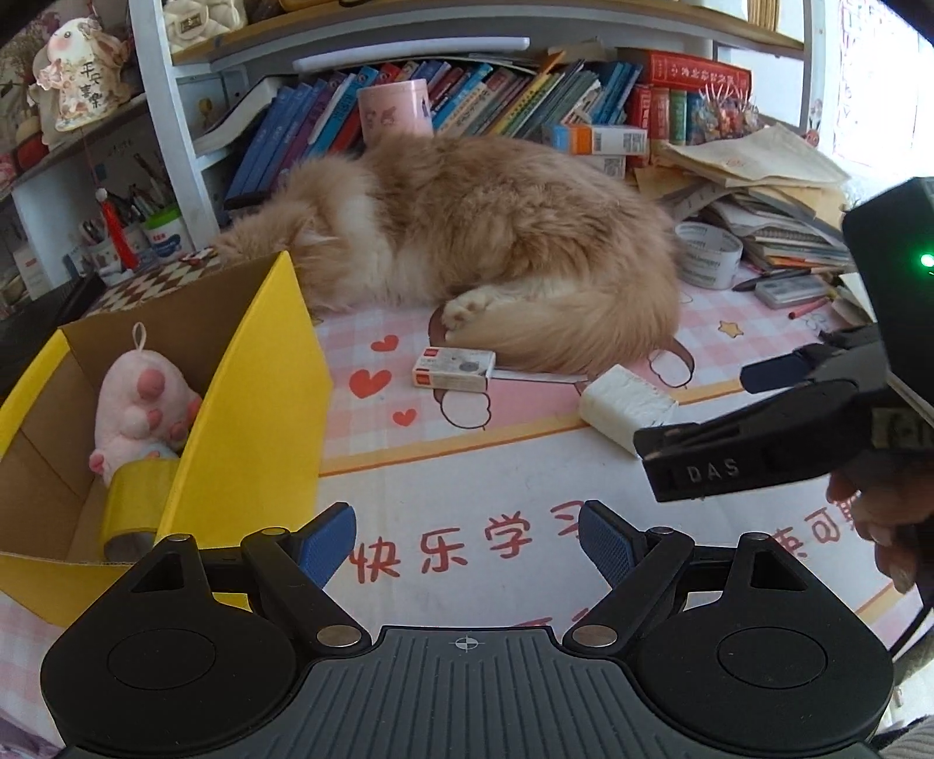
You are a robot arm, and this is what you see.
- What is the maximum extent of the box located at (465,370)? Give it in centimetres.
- ~5.6 cm
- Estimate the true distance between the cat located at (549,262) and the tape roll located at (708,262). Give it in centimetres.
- ~18.1 cm
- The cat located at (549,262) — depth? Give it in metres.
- ~0.330 m
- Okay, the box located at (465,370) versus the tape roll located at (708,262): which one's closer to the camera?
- the box
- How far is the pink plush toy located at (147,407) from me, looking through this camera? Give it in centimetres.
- ~23.5 cm
